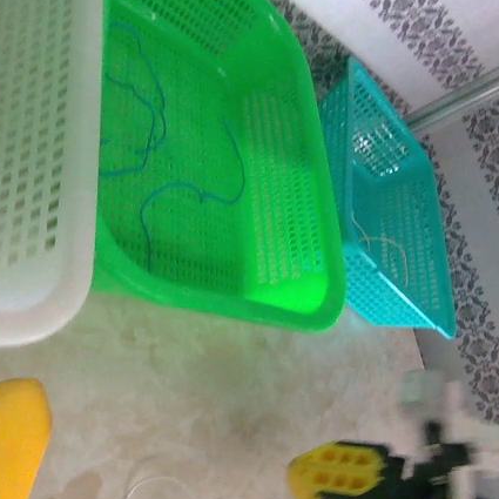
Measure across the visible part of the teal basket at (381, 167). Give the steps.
True size ~ 37.4 cm
Edge pixels: (367, 72), (404, 325)
Size in pixels = sqrt((404 - 367)**2 + (325 - 72)**2) = 256 px
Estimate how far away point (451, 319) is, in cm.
59.9
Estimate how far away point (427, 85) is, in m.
0.779
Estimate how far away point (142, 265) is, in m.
0.373
